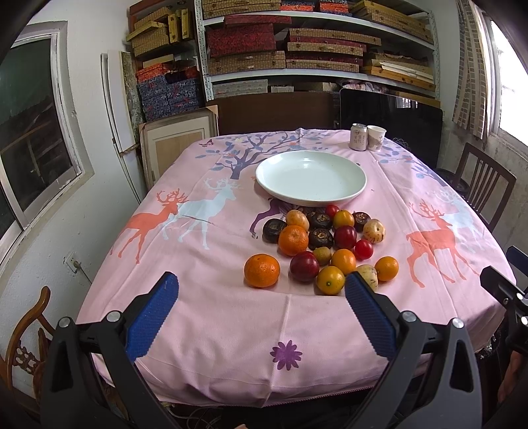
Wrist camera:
Question: Is the paper cup positioned nearer to the camera than the large orange at pixel x=261, y=268, or farther away from it? Answer with closer or farther.
Answer: Farther

Question: Can you tell me if the large orange at pixel x=261, y=268 is narrow enough for a gripper that opens to 2 cm? Yes or no?
Answer: No

Question: Against the white plate at pixel x=301, y=178 as a reference, what is the depth of the large orange at pixel x=261, y=268 relative to the camera? Answer farther or closer.
Answer: Closer

